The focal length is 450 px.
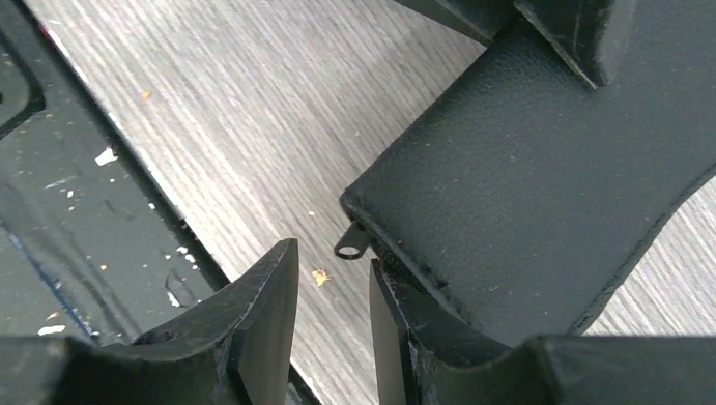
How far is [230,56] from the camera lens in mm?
191

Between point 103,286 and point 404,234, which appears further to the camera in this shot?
point 103,286

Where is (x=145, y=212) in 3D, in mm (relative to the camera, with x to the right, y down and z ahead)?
(-94, 5, 193)

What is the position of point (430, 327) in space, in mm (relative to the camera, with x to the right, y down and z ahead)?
(14, 24, 86)

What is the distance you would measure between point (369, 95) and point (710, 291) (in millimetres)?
172

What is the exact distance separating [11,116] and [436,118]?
178 mm

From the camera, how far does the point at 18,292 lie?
0.189m

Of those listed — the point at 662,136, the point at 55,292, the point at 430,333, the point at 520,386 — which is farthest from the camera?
the point at 55,292

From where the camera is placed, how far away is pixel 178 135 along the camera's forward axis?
19.2 centimetres

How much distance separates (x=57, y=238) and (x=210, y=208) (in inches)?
2.78

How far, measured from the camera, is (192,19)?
190 millimetres

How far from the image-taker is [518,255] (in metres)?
0.134

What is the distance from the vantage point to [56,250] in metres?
0.192

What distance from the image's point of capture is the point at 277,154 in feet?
0.636

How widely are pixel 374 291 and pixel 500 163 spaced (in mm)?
53

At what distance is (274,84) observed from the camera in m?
0.192

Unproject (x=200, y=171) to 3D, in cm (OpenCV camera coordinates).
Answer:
(-6.9, -1.4, 19.3)

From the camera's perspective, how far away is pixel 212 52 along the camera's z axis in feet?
0.627

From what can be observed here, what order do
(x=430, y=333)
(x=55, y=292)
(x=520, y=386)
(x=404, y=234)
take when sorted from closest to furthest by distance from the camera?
(x=520, y=386)
(x=430, y=333)
(x=404, y=234)
(x=55, y=292)

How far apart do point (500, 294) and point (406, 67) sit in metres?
0.106

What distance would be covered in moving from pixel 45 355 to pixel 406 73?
18.0 centimetres

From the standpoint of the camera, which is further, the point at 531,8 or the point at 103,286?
the point at 103,286

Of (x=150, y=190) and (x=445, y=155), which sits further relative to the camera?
(x=150, y=190)
